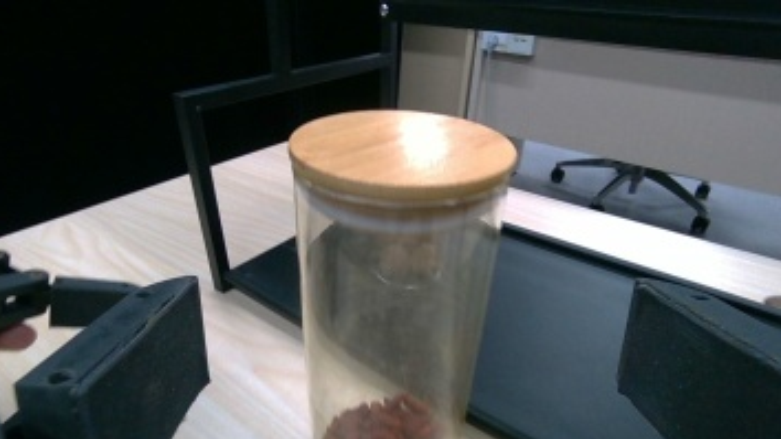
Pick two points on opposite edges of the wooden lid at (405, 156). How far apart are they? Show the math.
True size: about 6.2 cm
Endpoints: (292, 156), (515, 156)
Apparent size = 515 - 292 = 223 px
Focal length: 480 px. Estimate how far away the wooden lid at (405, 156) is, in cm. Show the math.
Distance from the camera = focal length * true size / apparent size = 480 * 6.2 / 223 = 13.3 cm
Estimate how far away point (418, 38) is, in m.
1.730
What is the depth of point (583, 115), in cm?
151.1
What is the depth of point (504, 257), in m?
0.370
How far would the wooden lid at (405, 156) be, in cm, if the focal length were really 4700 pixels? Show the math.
Distance from the camera = focal length * true size / apparent size = 4700 * 6.2 / 223 = 130.7 cm
